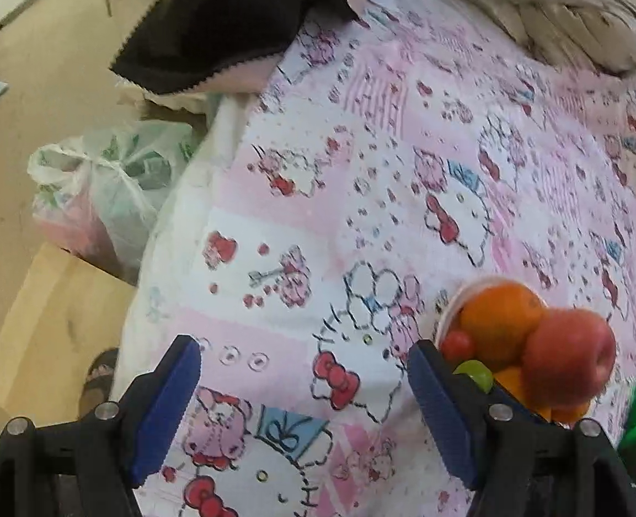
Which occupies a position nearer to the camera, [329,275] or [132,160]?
[329,275]

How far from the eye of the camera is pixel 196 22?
0.926ft

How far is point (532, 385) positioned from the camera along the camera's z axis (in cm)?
21.1

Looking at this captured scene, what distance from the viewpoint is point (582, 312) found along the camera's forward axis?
19.8 cm

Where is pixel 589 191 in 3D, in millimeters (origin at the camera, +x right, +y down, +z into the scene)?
(486, -115, 453)

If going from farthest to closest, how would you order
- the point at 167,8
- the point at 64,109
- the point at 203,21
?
the point at 64,109, the point at 203,21, the point at 167,8

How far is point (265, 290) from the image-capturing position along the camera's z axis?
0.903 ft

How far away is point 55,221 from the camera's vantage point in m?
0.508

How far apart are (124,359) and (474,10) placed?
1156 millimetres

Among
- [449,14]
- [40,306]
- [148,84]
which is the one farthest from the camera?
[449,14]

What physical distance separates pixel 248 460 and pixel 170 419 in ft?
0.549

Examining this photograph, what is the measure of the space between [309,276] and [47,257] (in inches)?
23.65

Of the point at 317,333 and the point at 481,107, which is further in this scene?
the point at 481,107

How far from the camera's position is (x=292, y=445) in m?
0.227

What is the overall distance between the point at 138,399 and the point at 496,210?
0.419 metres

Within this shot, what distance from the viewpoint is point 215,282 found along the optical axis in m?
0.270

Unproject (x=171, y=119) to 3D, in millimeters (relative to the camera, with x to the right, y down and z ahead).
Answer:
(-379, -364, 777)

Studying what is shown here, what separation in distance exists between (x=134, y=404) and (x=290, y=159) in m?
0.291

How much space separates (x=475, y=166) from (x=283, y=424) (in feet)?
1.256

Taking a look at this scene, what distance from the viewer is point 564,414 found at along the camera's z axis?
22.3cm

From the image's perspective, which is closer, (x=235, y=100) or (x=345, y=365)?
(x=345, y=365)

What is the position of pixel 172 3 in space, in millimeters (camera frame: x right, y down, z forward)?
(-144, -258, 247)

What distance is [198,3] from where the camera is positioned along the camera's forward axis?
0.836 feet
